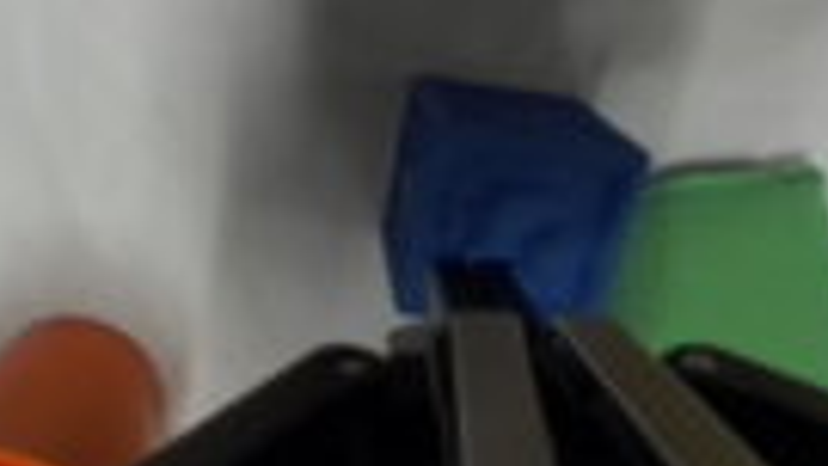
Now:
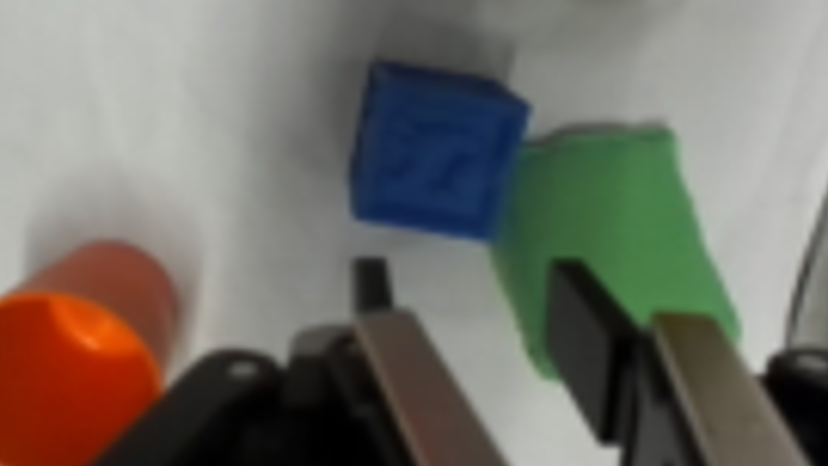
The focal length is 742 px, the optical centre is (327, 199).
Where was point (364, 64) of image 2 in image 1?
[400, 82]
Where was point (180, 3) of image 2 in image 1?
[149, 5]
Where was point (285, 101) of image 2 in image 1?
[295, 134]
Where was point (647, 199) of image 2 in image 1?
[794, 268]
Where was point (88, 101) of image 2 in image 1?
[31, 139]
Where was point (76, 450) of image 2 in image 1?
out of view
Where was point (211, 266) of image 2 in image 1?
[202, 346]
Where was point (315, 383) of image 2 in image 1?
on the gripper
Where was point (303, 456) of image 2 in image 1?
on the gripper
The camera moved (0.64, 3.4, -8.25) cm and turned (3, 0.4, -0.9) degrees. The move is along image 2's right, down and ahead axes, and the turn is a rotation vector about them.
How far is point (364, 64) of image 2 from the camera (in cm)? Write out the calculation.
Same point in image 1: (400, 82)
Lens distortion: small
Corrected for the turn = (400, 82) rotated by (-3, -0.4, 0.9) degrees = (396, 123)
Parallax in y = 123 - 64 = 59 px
Pixels from centre = 123 - 199 = -76 px
Depth = (focal length * move down - pixels from centre * move ahead) / parallax = (742 * 3.4 - (-76) * (-8.25)) / 59 = (2522.8 - 627) / 59 = 1895.8 / 59 = 32.1 cm
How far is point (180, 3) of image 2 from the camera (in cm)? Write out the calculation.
Same point in image 1: (149, 5)
Lens distortion: small
Corrected for the turn = (149, 5) rotated by (-3, -0.4, 0.9) degrees = (148, 43)
Parallax in y = 43 - 3 = 40 px
Pixels from centre = 43 - 199 = -156 px
Depth = (focal length * move down - pixels from centre * move ahead) / parallax = (742 * 3.4 - (-156) * (-8.25)) / 40 = (2522.8 - 1287) / 40 = 1235.8 / 40 = 30.9 cm
